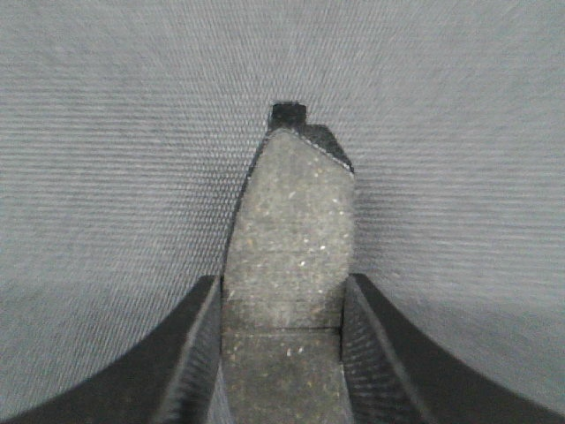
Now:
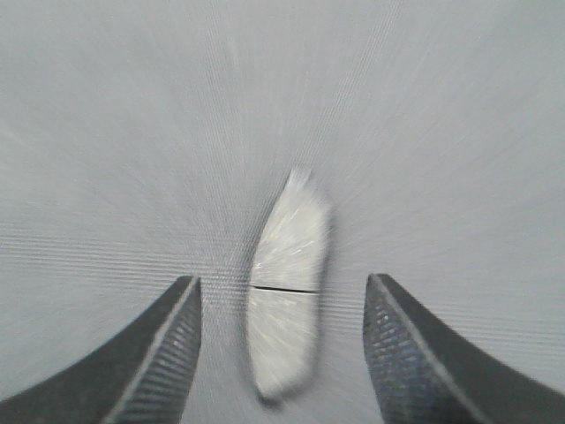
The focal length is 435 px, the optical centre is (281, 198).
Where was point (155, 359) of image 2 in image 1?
on the gripper
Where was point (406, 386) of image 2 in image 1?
on the gripper
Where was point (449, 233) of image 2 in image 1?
[526, 133]
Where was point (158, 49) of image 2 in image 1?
out of view
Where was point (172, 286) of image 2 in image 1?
on the gripper
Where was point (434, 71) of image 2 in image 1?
out of view
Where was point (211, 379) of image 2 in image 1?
hidden
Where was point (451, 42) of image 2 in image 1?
out of view
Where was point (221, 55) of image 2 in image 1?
out of view
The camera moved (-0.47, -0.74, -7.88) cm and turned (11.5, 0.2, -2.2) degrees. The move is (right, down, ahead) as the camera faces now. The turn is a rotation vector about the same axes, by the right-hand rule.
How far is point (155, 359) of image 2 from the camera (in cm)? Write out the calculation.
Match in image 1: it moves with the camera, so can't triangulate
Estimated depth ≈ 8.0 cm
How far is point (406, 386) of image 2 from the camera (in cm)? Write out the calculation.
Match in image 1: it moves with the camera, so can't triangulate
Estimated depth ≈ 8.7 cm
